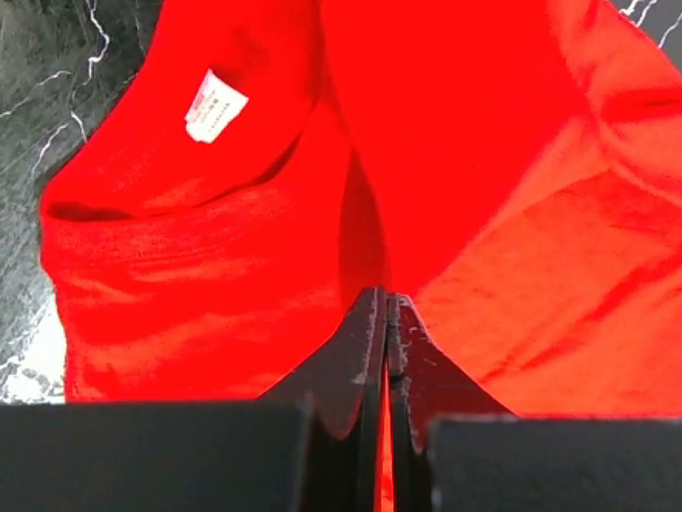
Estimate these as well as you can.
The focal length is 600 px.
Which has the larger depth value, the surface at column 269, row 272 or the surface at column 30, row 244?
surface at column 269, row 272

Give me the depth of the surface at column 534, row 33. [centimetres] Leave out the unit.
28.3

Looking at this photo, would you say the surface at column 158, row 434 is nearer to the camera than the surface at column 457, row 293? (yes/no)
Yes.

